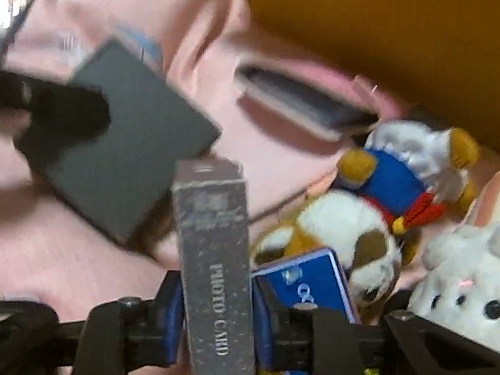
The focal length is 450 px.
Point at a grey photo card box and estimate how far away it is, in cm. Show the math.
Pixel: (215, 266)
Edges: (181, 280), (251, 274)
Size in the image = √((251 - 181)² + (280 - 274)²) = 70 px
True size ≈ 1.7 cm
Depth = focal length · true size / size in the image = 450 · 1.7 / 70 = 10.9 cm
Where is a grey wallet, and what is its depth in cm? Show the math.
Pixel: (127, 141)
Edges: (65, 204), (167, 83)
Size in the image = √((167 - 65)² + (204 - 83)²) = 158 px
True size ≈ 6.9 cm
Depth = focal length · true size / size in the image = 450 · 6.9 / 158 = 19.7 cm
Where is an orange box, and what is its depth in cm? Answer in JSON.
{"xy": [464, 17], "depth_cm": 16.9}
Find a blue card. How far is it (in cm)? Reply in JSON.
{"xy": [310, 284], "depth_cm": 14.3}
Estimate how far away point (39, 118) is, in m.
0.175
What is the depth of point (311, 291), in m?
0.142
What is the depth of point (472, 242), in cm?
15.1
